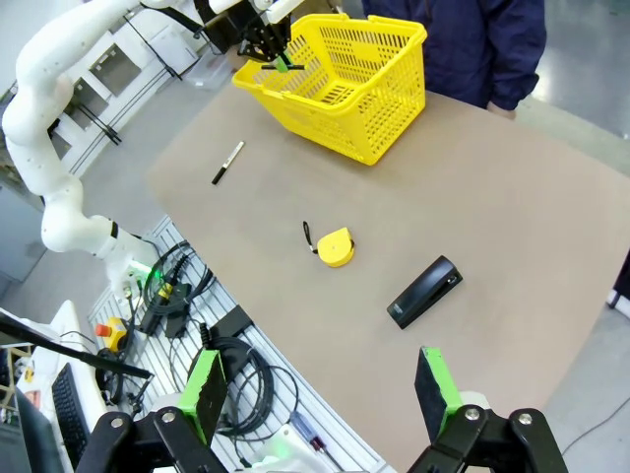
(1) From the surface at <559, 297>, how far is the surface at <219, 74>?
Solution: That's roughly 132.5in.
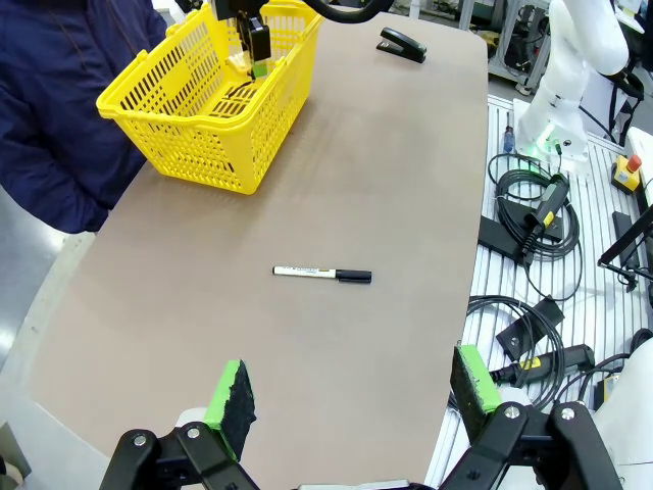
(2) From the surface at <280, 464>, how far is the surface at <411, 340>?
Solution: That's roughly 9.1in.
